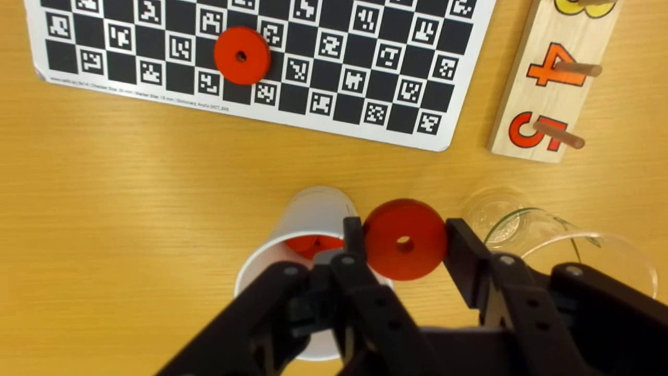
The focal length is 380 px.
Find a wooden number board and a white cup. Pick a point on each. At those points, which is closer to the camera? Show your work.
Wooden number board: pixel (548, 102), depth ≈ 27.1 cm
White cup: pixel (323, 212), depth ≈ 23.7 cm
Depths: 23.7 < 27.1
Answer: white cup
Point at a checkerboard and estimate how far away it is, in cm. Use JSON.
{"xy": [360, 99], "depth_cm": 27.3}
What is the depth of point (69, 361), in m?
0.372
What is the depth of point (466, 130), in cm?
28.9
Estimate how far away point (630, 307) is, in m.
0.101
